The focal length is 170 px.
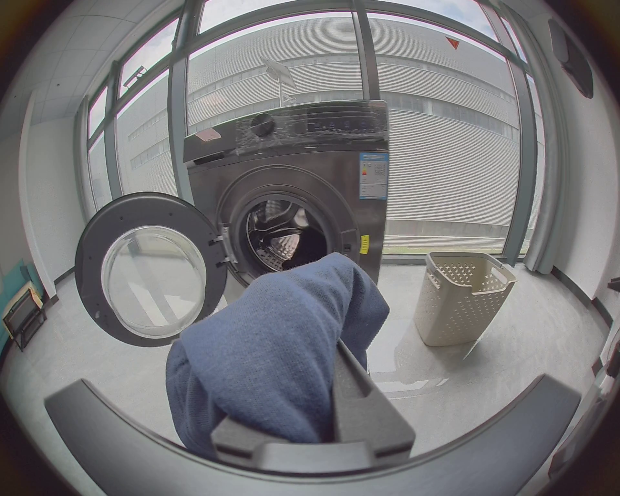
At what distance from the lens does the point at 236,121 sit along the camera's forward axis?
1.150ft

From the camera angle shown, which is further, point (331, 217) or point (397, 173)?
point (397, 173)

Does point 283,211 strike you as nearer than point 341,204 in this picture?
No

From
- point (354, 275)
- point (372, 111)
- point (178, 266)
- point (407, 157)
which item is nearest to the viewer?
point (354, 275)

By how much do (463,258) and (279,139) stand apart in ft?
2.911

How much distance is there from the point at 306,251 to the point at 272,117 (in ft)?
1.611

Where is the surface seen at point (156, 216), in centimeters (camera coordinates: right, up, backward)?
(-38.6, 7.9, -32.5)

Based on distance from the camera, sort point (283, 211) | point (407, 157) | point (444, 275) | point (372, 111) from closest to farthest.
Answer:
point (372, 111) → point (444, 275) → point (283, 211) → point (407, 157)

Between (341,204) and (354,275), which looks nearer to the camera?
(354,275)

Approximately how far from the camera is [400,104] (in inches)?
32.20

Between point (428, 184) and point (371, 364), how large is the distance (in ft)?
3.922

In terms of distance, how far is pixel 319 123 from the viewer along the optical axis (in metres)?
0.325

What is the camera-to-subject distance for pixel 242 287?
590mm

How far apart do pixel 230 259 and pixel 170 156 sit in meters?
1.291

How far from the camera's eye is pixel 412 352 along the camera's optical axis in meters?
0.565

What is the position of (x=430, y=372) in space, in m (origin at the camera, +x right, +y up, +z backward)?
(0.468, -0.487, -0.466)

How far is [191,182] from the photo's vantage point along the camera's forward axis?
44.7 cm

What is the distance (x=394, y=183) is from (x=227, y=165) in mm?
1075

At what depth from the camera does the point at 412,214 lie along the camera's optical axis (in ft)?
3.691

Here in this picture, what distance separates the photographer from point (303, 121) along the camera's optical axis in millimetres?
329

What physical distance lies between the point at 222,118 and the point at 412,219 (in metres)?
1.672

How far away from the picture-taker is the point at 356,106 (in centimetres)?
29.8

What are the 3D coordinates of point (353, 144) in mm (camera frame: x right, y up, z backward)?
(98, 232, -335)
